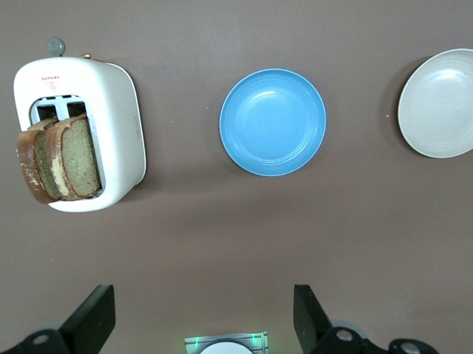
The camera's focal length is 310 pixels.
how to center the jaws on the toaster? left or right, up or down, how much
Report lengths in cm.
Left 20.5 centimeters, up 16.1 centimeters
how to center the jaws on the toast slice at 69,142? left or right, up or down, how much
Report lengths in cm.
Left 18.9 centimeters, up 8.6 centimeters
Give me the depth of the toast slice at 69,142. Report lengths in cm.
Approximately 38.7 centimeters
